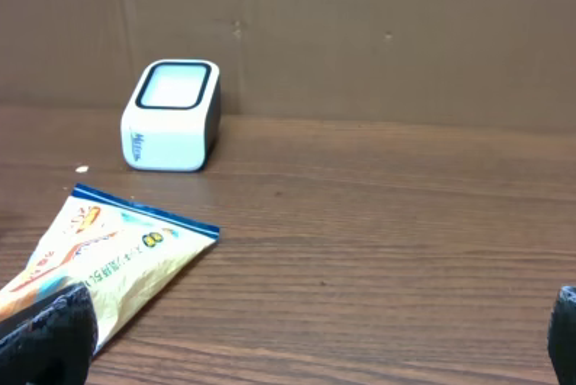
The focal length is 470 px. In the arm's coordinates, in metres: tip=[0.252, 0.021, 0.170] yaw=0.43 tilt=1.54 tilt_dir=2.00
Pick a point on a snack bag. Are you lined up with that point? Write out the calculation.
Snack bag: pixel (92, 265)
Going straight down, the gripper lands: below the picture
Gap right in the picture ≈ -0.143 m
Gap up in the picture ≈ 0.157 m
Picture right, in the arm's axes = (cos(yaw), sin(yaw)) = (cos(0.43), sin(0.43)) = (0.909, 0.417)
Picture up, in the arm's axes = (-sin(yaw), cos(yaw)) = (-0.417, 0.909)
Move = gap right × picture right + gap up × picture up = -0.143 × (0.909, 0.417) + 0.157 × (-0.417, 0.909) = (-0.195, 0.083) m
New position = tip + move = (0.252, 0.021) + (-0.195, 0.083) = (0.057, 0.104) m
Length of the move = √((-0.195)² + 0.083²) = 0.212 m
Lined up (within 0.02 m)? 0.212 ≥ 0.02, so no
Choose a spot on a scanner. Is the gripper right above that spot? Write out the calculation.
Scanner: pixel (171, 116)
Going straight down, the gripper lands: below the picture
Gap right in the picture ≈ -0.157 m
Gap up in the picture ≈ 0.381 m
Picture right, in the arm's axes = (cos(yaw), sin(yaw)) = (cos(0.43), sin(0.43)) = (0.909, 0.417)
Picture up, in the arm's axes = (-sin(yaw), cos(yaw)) = (-0.417, 0.909)
Move = gap right × picture right + gap up × picture up = -0.157 × (0.909, 0.417) + 0.381 × (-0.417, 0.909) = (-0.302, 0.281) m
New position = tip + move = (0.252, 0.021) + (-0.302, 0.281) = (-0.050, 0.302) m
Length of the move = √((-0.302)² + 0.281²) = 0.413 m
Lined up (within 0.02 m)? 0.413 ≥ 0.02, so no
